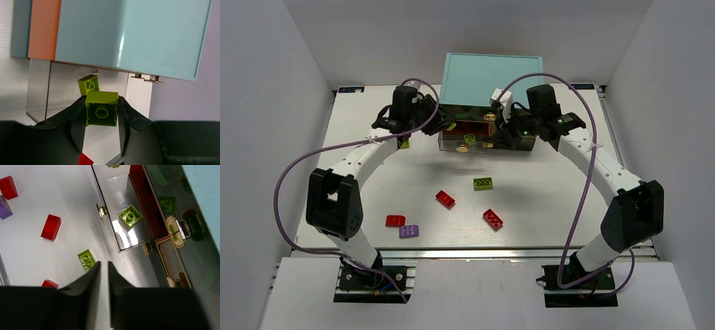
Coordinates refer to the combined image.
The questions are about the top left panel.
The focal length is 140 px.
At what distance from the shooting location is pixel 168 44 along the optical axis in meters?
0.155

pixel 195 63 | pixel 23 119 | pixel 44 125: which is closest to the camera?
pixel 44 125

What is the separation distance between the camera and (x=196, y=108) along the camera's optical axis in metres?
0.653

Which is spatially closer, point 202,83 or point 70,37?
point 70,37

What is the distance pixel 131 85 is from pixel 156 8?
45.4 cm

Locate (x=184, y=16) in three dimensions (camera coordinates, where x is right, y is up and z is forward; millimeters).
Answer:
(108, 94, 187)

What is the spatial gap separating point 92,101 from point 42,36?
95 mm

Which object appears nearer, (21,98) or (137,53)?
(137,53)

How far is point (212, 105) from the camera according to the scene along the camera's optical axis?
2.010 ft

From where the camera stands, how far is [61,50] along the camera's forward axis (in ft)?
0.411

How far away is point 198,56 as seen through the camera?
320 mm

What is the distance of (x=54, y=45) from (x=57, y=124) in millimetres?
90

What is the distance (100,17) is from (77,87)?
0.277 metres

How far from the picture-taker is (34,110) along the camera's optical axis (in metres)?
0.170

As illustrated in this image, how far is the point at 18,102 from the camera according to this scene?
0.256m

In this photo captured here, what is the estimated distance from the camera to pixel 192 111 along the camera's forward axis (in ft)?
2.187

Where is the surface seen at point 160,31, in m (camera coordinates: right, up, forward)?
(0.052, 0.052, 0.132)
